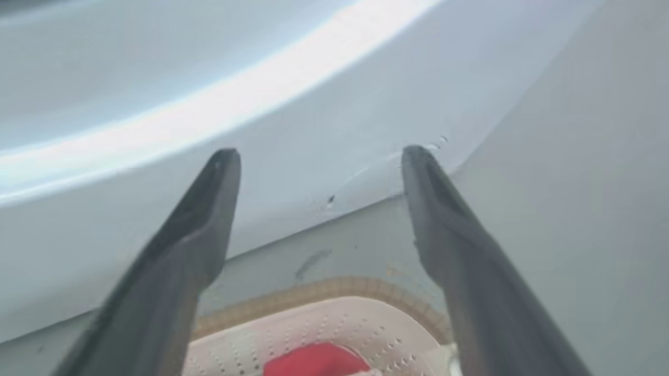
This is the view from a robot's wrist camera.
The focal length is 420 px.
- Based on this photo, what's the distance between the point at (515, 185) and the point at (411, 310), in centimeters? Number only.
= 27.6
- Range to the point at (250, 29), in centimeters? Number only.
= 17.6
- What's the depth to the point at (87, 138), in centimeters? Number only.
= 18.8
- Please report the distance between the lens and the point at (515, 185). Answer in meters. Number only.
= 0.484
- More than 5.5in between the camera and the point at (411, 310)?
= Yep.
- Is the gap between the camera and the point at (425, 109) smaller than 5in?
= Nope.
